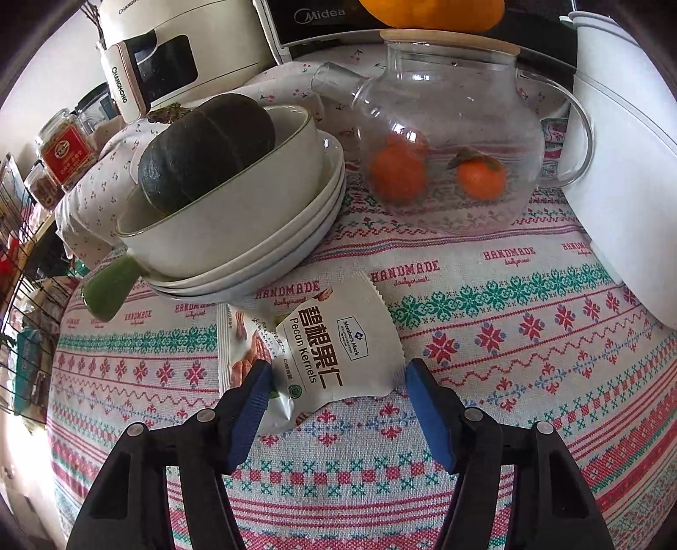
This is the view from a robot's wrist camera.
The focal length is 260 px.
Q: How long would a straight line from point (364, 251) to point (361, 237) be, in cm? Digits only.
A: 1
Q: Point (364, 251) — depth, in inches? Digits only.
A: 6
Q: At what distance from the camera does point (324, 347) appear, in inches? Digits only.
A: 4
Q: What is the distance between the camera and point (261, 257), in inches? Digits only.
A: 4
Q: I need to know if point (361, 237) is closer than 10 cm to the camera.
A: no
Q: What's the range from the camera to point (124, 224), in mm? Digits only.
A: 114
